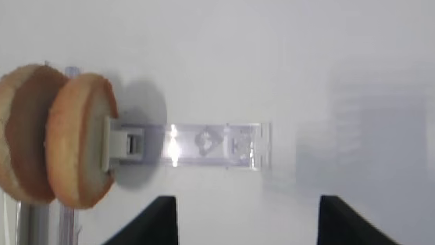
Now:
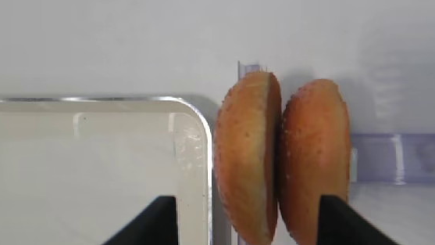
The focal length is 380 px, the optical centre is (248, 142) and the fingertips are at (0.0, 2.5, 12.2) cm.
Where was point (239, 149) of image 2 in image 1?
out of view
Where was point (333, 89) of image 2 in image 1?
[89, 79]
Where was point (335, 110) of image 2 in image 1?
[80, 92]
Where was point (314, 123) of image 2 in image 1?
[61, 102]
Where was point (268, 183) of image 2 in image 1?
[16, 144]
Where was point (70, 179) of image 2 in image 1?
out of view
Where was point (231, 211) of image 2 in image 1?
out of view
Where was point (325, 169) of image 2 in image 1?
[63, 134]
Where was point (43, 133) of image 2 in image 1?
out of view
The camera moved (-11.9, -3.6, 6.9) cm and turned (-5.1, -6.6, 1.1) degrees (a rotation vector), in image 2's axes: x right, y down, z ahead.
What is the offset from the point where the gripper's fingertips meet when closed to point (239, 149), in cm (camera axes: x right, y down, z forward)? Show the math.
In image 1: out of view, so can't triangulate
Estimated depth ≈ 16.6 cm
Right of the camera = (x − centre x) × depth / focal length = (239 − 248) × 16.6 / 380 = -0.4 cm
Down from the camera = (y − centre y) × depth / focal length = (149 − 142) × 16.6 / 380 = 0.3 cm
Offset = (right, down, depth) − fingertips = (-0.4, 0.3, 16.6) − (0.0, 2.5, 12.2) = (-0.4, -2.2, 4.4) cm
Between the fingers? no
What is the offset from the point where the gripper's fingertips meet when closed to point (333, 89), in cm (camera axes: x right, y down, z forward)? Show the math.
In image 1: (89, 79)
Lens distortion: small
Corrected for the turn = (89, 79) rotated by (5.1, 6.6, -1.1) degrees = (134, 50)
Shift in x = 134 − 333 = -199 px
Pixels from centre = 134 − 248 = -114 px
Depth = (focal length × move right − pixels from centre × move ahead) / shift = (380 × (-11.9) − (-114) × 6.9) / (-199) = (-4522 − (-786.6)) / (-199) = -3735.4 / (-199) = 18.8 cm
Right of the camera = (x − centre x) × depth / focal length = (333 − 248) × 18.8 / 380 = 4.2 cm
Down from the camera = (y − centre y) × depth / focal length = (89 − 142) × 18.8 / 380 = -2.6 cm
Offset = (right, down, depth) − fingertips = (4.2, -2.6, 18.8) − (0.0, 2.5, 12.2) = (4.2, -5.1, 6.6) cm
Between the fingers? no
